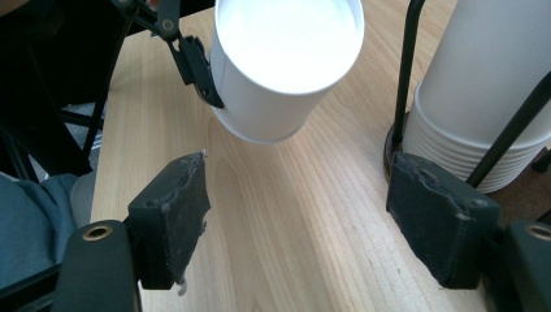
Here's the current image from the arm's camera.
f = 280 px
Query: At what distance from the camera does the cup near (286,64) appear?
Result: Approximately 120 millimetres.
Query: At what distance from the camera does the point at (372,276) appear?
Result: Approximately 179 millimetres.
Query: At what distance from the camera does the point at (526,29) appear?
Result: Approximately 109 millimetres.
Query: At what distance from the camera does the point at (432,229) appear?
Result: Approximately 75 millimetres.
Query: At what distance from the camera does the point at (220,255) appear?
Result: Approximately 207 millimetres.
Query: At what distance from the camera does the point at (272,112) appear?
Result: Approximately 139 millimetres.
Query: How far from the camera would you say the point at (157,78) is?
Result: Approximately 365 millimetres.
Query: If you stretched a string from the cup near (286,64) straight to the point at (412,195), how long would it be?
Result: Approximately 72 millimetres.
